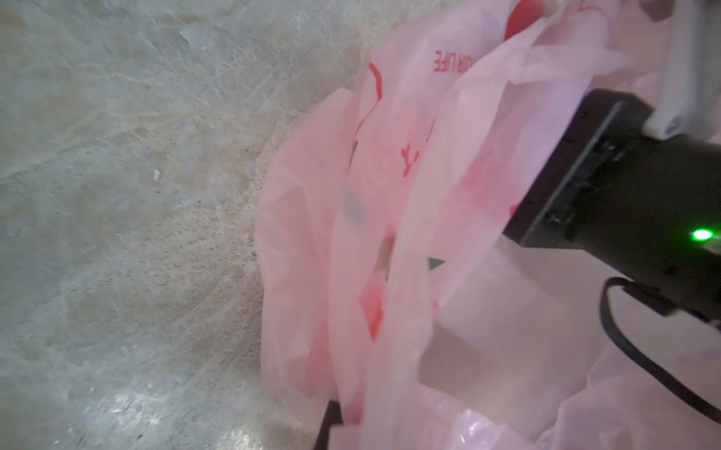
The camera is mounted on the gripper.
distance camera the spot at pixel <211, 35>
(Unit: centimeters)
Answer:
about 14.5 centimeters
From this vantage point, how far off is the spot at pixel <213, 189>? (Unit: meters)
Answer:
about 0.137 meters
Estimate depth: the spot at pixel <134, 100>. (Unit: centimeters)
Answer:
about 12.8 centimeters
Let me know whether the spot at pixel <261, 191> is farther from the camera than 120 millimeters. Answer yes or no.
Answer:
yes
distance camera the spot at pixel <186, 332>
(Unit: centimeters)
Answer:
about 12.6 centimeters
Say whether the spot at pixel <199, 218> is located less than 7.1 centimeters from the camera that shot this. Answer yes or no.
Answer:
no
